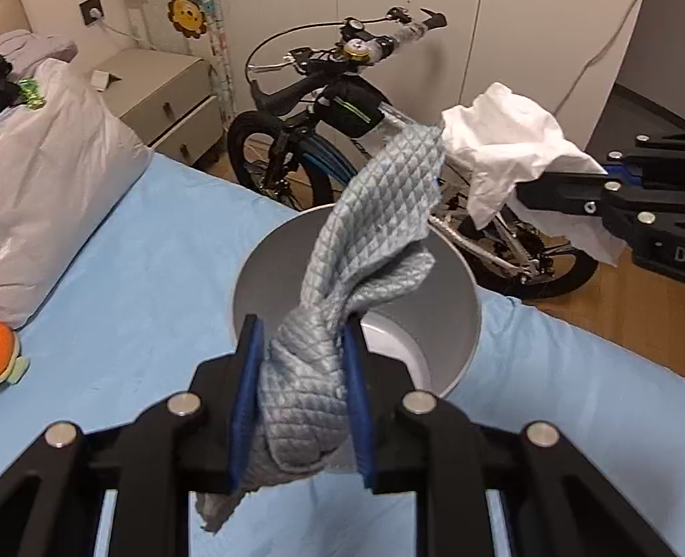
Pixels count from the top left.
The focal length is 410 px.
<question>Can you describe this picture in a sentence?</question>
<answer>A black gripper holds a crumpled grey quilted cloth over a round grey container on a light blue sheet, with another gripper holding a white cloth and a bicycle in the background.</answer>
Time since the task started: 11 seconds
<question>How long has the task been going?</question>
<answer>11 seconds.</answer>
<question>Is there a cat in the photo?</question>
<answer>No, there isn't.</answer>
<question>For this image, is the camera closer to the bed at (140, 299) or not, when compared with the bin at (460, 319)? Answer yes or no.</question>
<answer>no</answer>
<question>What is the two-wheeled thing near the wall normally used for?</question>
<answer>Riding from place to place.</answer>
